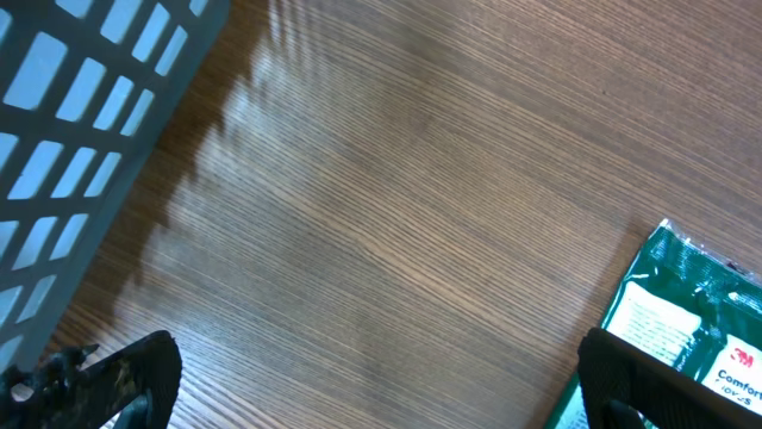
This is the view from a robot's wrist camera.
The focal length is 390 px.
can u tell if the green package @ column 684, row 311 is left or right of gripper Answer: Right
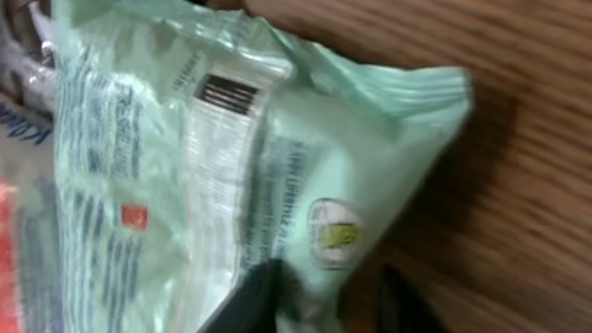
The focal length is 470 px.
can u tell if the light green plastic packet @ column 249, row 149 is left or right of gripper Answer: Left
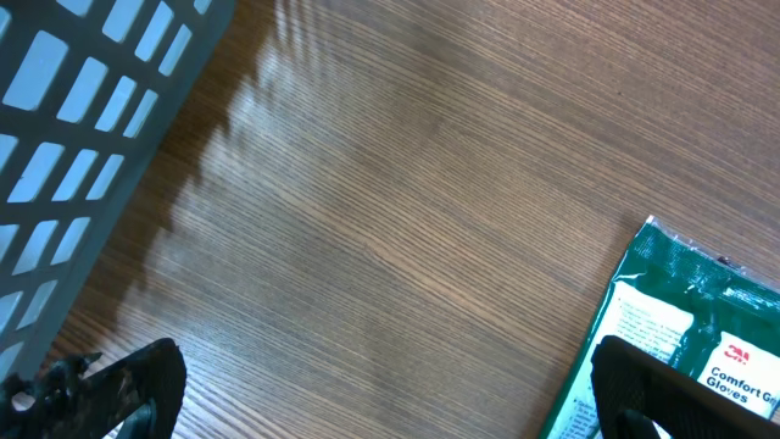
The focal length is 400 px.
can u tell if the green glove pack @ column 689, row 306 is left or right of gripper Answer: Right
